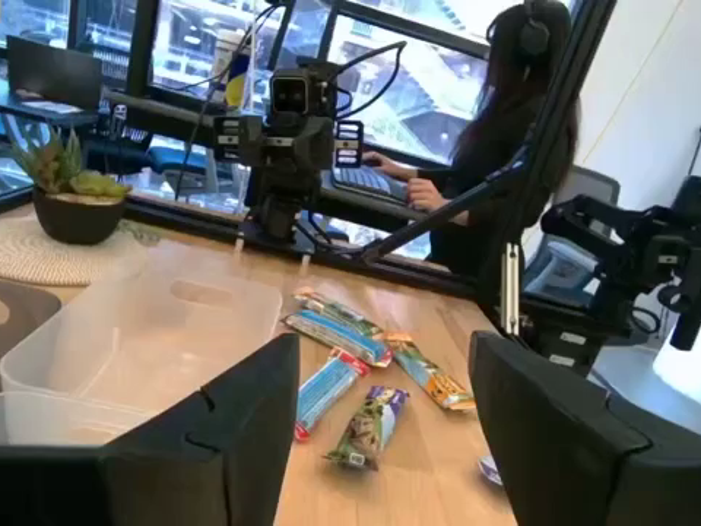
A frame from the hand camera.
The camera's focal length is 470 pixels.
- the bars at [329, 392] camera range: 1.3 feet
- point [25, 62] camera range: 6.5 feet
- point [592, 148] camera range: 9.6 feet
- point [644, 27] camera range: 9.0 feet
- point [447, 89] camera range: 8.0 feet
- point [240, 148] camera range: 1.9 feet
